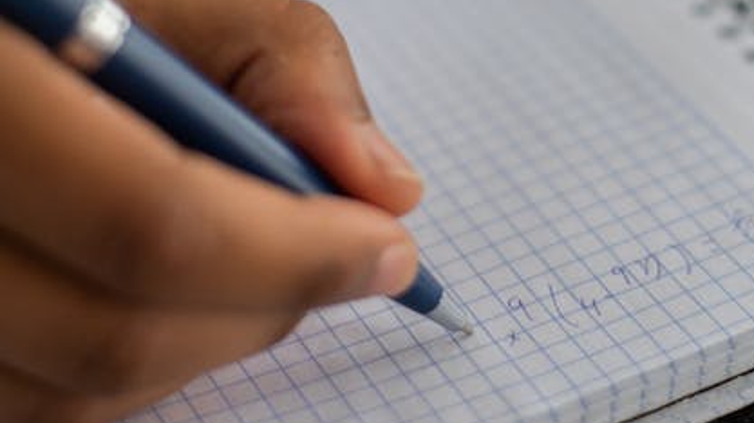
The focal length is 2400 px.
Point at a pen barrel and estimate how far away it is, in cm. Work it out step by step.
Pixel: (221, 131)
Endpoints: (120, 51), (442, 297)
Span in the image = sqrt((442 - 120)^2 + (297 - 51)^2) = 405 px
Real span: about 5.9 cm
Depth = focal length * real span / span in the image = 2400 * 5.9 / 405 = 35.0 cm
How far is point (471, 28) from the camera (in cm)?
47.6
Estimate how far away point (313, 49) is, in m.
0.372
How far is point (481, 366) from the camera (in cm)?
38.2
